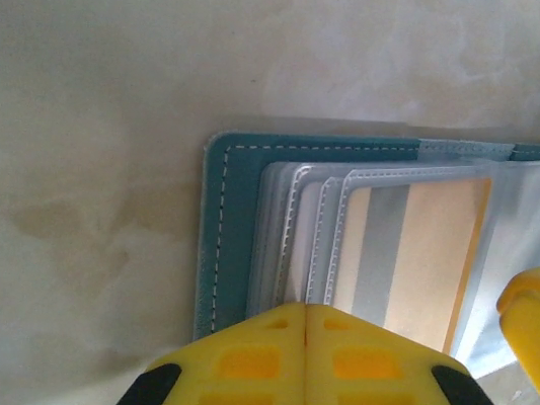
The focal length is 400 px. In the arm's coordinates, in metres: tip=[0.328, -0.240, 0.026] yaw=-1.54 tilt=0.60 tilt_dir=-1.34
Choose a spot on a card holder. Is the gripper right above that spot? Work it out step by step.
Card holder: at (226, 236)
Going straight down, the gripper lands at: (279, 296)
Gap right in the picture ≈ -0.014 m
Gap up in the picture ≈ 0.023 m
Picture right, in the arm's axes = (cos(yaw), sin(yaw)) = (cos(-1.54), sin(-1.54)) = (0.031, -1.000)
Picture up, in the arm's axes = (-sin(yaw), cos(yaw)) = (1.000, 0.031)
Move = gap right × picture right + gap up × picture up = -0.014 × (0.031, -1.000) + 0.023 × (1.000, 0.031) = (0.023, 0.015) m
Target = tip + move = (0.328, -0.240) + (0.023, 0.015) = (0.351, -0.225) m
Distance to move = √(0.023² + 0.015²) = 0.027 m
Lined up (within 0.02 m)? 0.027 ≥ 0.02, so no
